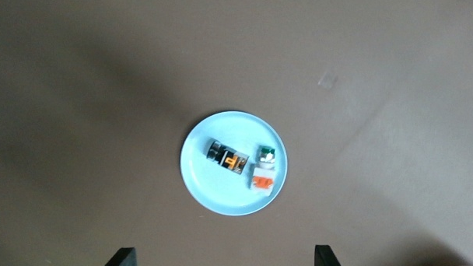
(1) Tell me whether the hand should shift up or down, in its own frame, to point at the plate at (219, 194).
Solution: down
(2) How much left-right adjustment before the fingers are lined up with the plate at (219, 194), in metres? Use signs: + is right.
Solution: -0.038
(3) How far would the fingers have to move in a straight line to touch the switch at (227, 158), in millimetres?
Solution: 338
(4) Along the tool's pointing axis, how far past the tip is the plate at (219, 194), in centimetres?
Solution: 37.4
